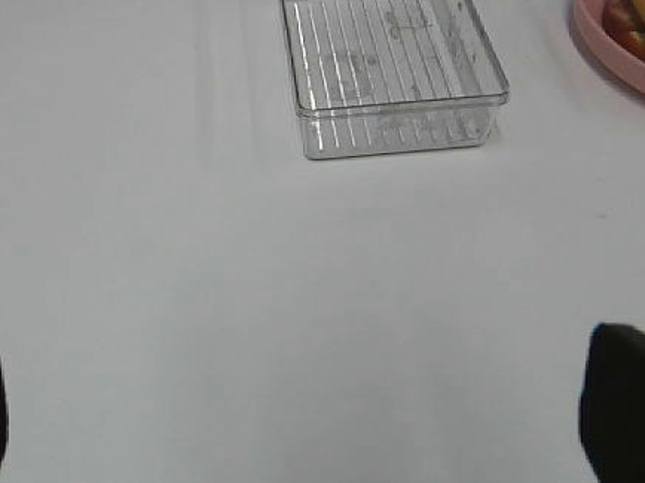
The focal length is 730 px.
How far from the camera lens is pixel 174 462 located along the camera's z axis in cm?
35.9

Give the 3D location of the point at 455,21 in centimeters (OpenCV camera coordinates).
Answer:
(9.7, -16.0, 53.0)

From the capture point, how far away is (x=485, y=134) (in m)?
0.481

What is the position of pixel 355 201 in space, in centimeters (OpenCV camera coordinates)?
(2.1, -2.5, 45.8)

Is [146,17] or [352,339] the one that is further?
[146,17]

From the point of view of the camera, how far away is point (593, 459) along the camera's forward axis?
0.403 ft

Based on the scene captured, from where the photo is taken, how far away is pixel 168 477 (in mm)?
355

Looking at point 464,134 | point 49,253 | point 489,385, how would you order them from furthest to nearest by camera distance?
point 464,134 → point 49,253 → point 489,385

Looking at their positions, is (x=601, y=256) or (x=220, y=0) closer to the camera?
(x=601, y=256)

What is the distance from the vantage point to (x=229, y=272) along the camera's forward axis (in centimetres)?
42.4

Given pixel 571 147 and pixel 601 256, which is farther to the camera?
pixel 571 147

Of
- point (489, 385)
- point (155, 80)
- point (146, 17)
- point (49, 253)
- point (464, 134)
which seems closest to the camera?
point (489, 385)

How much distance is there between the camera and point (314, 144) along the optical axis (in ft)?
1.573

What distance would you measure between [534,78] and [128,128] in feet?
0.952

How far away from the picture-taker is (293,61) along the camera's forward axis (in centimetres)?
49.6

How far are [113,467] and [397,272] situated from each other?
0.183m

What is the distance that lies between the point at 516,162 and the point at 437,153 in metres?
0.051

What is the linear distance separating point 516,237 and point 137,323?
0.226 metres

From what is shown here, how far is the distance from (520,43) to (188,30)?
0.833 feet

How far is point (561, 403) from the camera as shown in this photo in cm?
38.2

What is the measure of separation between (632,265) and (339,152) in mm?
187

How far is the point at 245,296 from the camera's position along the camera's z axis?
1.362 ft

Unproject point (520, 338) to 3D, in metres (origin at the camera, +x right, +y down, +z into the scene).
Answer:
(0.106, 0.051, 0.404)
